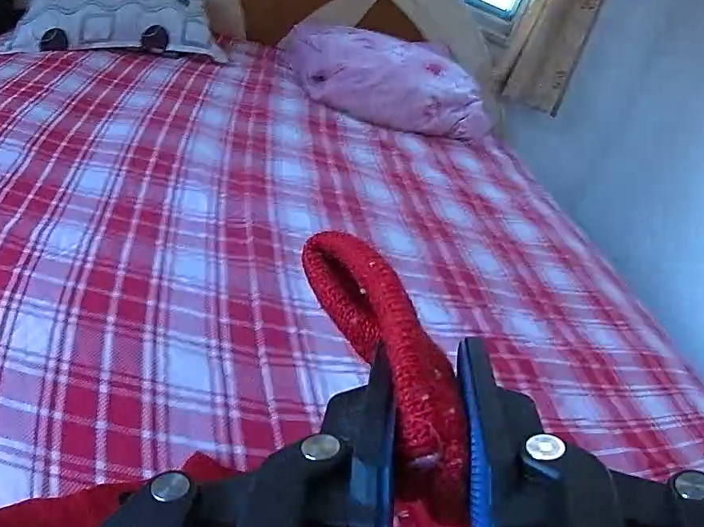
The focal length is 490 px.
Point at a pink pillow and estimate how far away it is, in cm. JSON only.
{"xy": [378, 78], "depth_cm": 126.4}
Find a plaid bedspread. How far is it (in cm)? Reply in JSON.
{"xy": [44, 281], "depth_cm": 40.7}
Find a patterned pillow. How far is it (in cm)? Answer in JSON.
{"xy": [70, 10], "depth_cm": 88.9}
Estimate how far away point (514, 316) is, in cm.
75.2
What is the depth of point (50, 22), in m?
0.857
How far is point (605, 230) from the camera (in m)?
2.106
